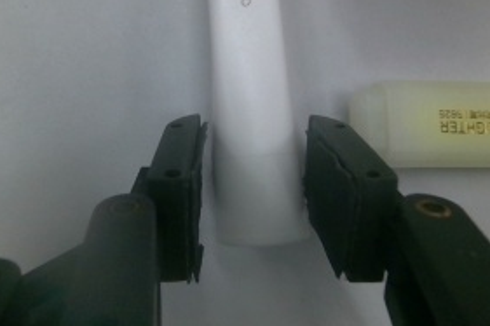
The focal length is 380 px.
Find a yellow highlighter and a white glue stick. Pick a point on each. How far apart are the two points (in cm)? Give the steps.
Yellow highlighter: pixel (480, 136), depth ≈ 10.4 cm
White glue stick: pixel (248, 88), depth ≈ 8.6 cm
Gap in the image plane ≈ 6.6 cm
Depth gap = 10.4 - 8.6 = 1.8 cm
Straight-line distance = √(gap in the image plane² + depth gap²) = √(6.6² + 1.8²) = 6.8 cm
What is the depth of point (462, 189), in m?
0.116
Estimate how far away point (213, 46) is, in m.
0.100
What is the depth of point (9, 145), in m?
0.116
